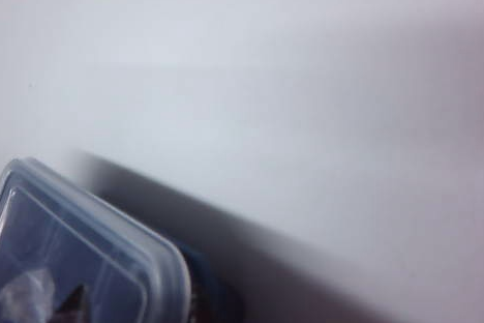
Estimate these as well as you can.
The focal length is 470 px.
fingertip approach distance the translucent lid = 5 centimeters
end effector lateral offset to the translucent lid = Left by 3 centimeters
